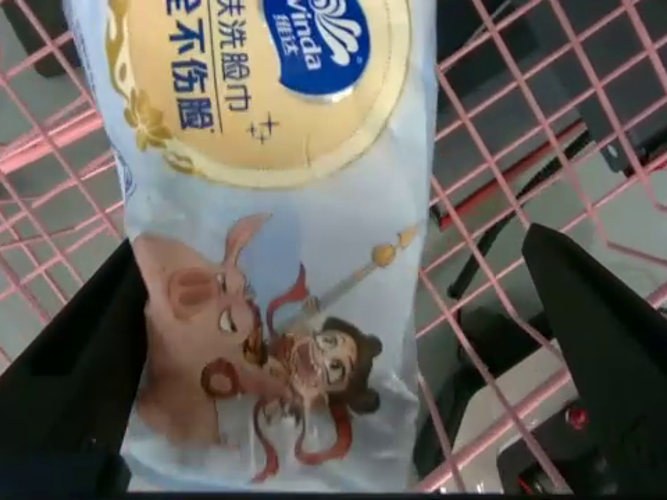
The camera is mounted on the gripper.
From the lens, pixel (407, 67) is about 94 millimetres away.
Seen from the camera, of pixel (316, 204) and pixel (520, 352) the further one is pixel (520, 352).
In this photo, of pixel (280, 97) and pixel (552, 243), the more distant one is pixel (552, 243).
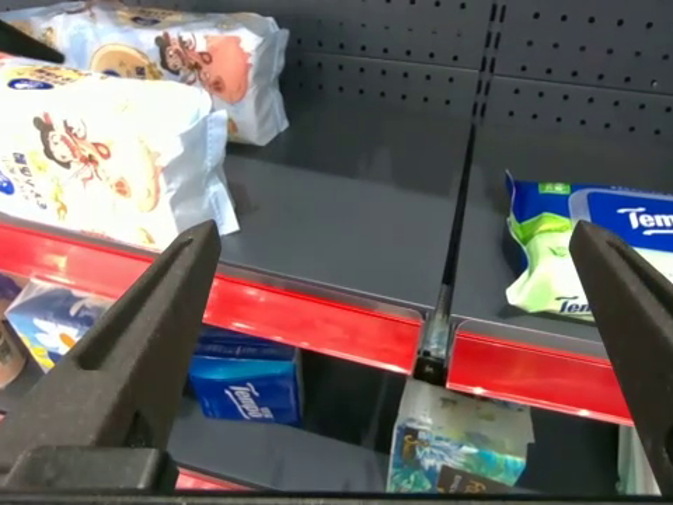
From the lens, pixel (292, 42) is about 528 millimetres away.
Seen from the camera, of pixel (196, 445) and pixel (443, 87) the further one is pixel (196, 445).
In this photo, of pixel (631, 32) and pixel (170, 352), the more distant one is pixel (631, 32).
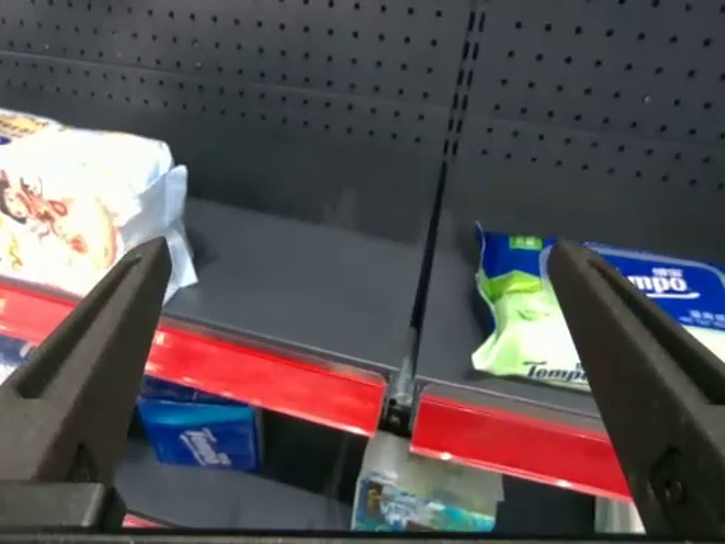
From the lens, pixel (598, 324) is about 106 millimetres away.
Seen from the camera, of pixel (579, 469) and pixel (552, 65) the further one is pixel (552, 65).
In this photo, of pixel (674, 49) and pixel (168, 207), the more distant one is pixel (674, 49).
